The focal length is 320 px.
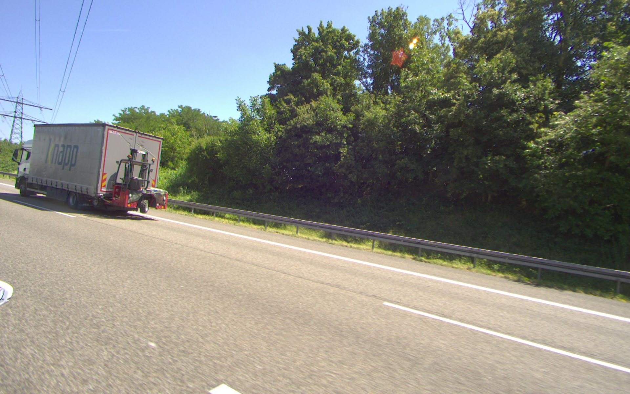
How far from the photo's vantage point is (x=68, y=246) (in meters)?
6.79

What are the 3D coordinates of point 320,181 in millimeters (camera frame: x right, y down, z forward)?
(277, -1506, 20613)

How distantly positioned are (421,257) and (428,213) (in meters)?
5.36

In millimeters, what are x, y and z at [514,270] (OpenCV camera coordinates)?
(7776, 2427, 12741)

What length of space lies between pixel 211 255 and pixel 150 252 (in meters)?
1.36

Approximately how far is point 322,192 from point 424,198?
6816mm

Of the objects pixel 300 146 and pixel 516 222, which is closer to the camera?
pixel 516 222

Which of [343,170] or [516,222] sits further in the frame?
[343,170]

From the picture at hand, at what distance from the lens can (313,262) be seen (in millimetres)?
8829

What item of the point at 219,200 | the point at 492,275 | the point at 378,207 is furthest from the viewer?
the point at 219,200

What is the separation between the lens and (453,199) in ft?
60.8

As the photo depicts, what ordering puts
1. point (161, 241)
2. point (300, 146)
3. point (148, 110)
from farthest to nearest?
point (148, 110) > point (300, 146) > point (161, 241)

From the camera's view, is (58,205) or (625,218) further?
(58,205)

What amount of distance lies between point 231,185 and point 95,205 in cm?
1117

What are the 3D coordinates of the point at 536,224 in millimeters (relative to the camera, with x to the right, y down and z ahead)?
(10599, 873, 15602)

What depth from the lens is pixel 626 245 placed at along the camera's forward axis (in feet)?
41.2

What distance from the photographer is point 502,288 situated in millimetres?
8743

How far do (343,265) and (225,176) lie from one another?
2000cm

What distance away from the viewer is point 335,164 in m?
24.4

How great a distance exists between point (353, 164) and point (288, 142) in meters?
4.94

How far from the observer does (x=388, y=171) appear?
1864cm

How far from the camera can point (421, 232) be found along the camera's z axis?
16.9m

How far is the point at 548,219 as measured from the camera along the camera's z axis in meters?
15.9
